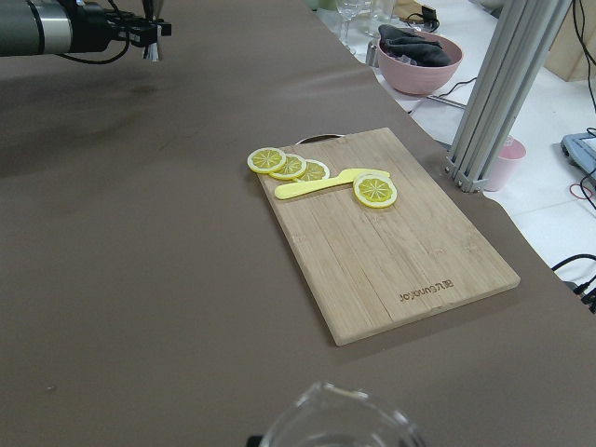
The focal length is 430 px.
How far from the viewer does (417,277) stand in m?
0.503

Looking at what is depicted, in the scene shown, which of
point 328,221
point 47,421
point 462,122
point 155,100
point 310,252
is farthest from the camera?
point 155,100

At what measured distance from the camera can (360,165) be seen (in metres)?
0.643

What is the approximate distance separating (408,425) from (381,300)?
12.9 cm

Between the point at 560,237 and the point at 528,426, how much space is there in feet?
1.385

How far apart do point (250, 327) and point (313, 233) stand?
14.4 cm

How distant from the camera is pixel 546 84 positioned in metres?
1.114

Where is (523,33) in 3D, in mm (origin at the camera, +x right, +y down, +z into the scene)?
(250, -210, 479)

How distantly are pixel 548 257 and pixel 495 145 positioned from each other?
0.785ft

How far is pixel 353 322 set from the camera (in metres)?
0.457

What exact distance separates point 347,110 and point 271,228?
0.324 m

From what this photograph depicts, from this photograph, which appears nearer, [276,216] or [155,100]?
[276,216]

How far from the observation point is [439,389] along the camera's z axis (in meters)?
0.429

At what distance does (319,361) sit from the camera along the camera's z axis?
17.45 inches

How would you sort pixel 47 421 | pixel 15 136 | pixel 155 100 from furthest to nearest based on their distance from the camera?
pixel 155 100, pixel 15 136, pixel 47 421

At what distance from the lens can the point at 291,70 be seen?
2.865 feet

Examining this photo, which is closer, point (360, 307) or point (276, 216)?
point (360, 307)

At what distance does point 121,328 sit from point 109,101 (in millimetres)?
471

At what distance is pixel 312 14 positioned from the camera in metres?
1.087

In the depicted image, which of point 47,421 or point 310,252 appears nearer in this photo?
point 47,421

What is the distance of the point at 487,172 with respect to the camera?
0.608 m

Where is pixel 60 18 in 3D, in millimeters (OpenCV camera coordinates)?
(-342, -292, 614)

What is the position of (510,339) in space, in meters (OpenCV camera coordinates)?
(0.233, 0.129, 0.473)
